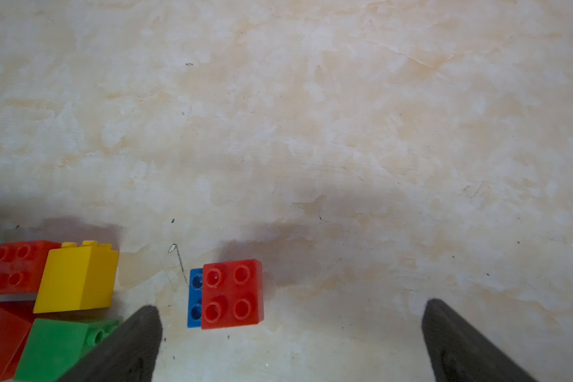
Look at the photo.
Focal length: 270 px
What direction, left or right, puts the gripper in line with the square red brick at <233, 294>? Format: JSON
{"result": "left"}
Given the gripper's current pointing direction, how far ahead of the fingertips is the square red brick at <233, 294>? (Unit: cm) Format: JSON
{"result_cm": 4.4}
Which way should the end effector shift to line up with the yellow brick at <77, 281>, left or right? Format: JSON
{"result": "left"}
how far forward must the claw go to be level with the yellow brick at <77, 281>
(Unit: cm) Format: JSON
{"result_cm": 7.0}
